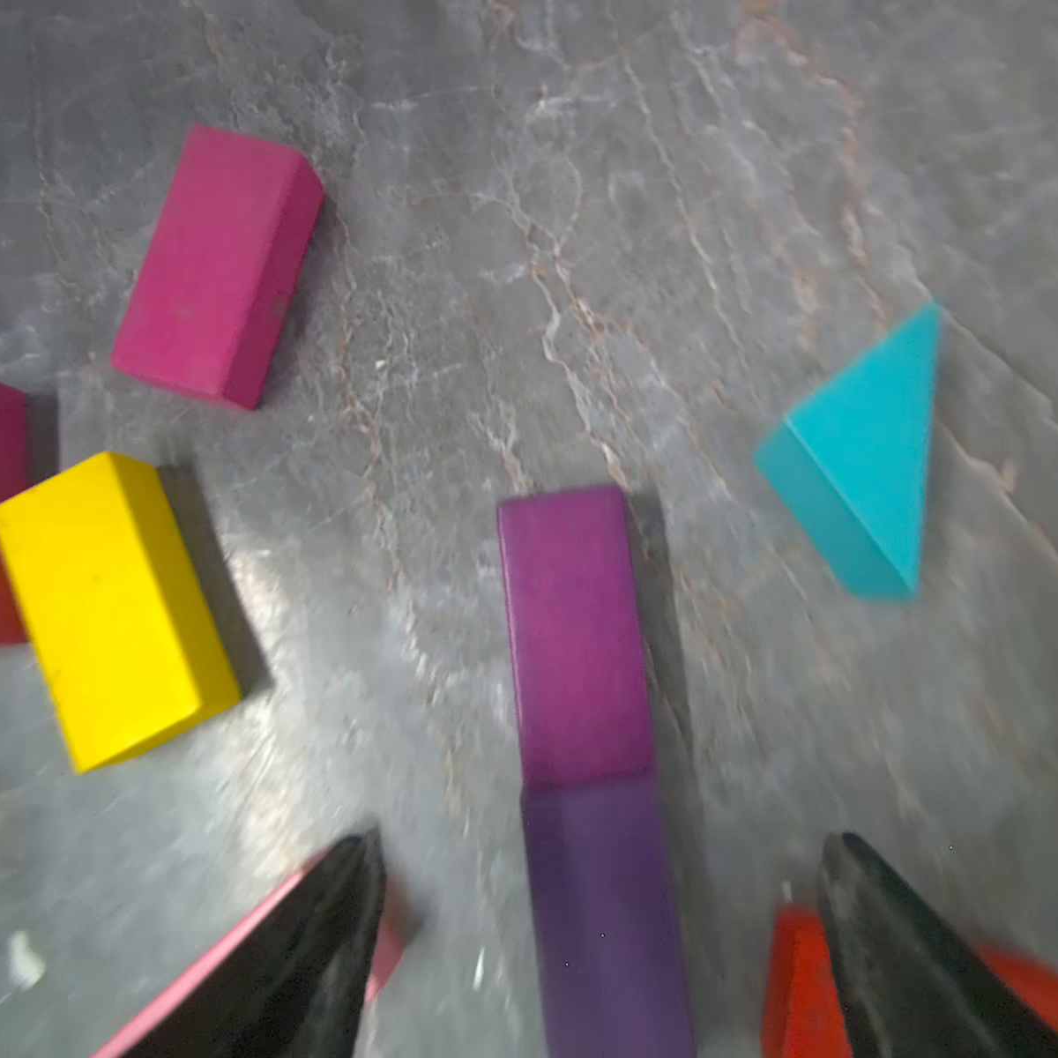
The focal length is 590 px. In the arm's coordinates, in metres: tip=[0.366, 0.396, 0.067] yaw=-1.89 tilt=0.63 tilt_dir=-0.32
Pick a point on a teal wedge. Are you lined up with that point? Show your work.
Teal wedge: pixel (868, 458)
Spot straight below the gripper: (603, 811)
Error right in the picture: about 0.052 m
Error up in the picture: about 0.067 m
Picture right, in the arm's axes = (cos(yaw), sin(yaw)) = (cos(-1.89), sin(-1.89)) = (-0.314, -0.949)
Picture up, in the arm's axes = (-sin(yaw), cos(yaw)) = (0.949, -0.314)
Move = error right * picture right + error up * picture up = 0.052 * (-0.314, -0.949) + 0.067 * (0.949, -0.314) = (0.047, -0.070) m
Target = tip + move = (0.366, 0.396) + (0.047, -0.070) = (0.413, 0.326) m
Distance to move = sqrt(0.047^2 + (-0.070)^2) = 0.084 m
Lined up (within 0.02 m)? 0.084 >= 0.02, so no
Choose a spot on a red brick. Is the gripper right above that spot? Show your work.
Red brick: pixel (797, 988)
Spot straight below the gripper: (603, 811)
Error right in the picture: about 0.040 m
Error up in the picture: about -0.032 m
Picture right, in the arm's axes = (cos(yaw), sin(yaw)) = (cos(-1.89), sin(-1.89)) = (-0.314, -0.949)
Picture up, in the arm's axes = (-sin(yaw), cos(yaw)) = (0.949, -0.314)
Move = error right * picture right + error up * picture up = 0.040 * (-0.314, -0.949) + (-0.032) * (0.949, -0.314) = (-0.043, -0.028) m
Target = tip + move = (0.366, 0.396) + (-0.043, -0.028) = (0.323, 0.368) m
Distance to move = sqrt((-0.043)^2 + (-0.028)^2) = 0.051 m
Lined up (within 0.02 m)? 0.051 >= 0.02, so no
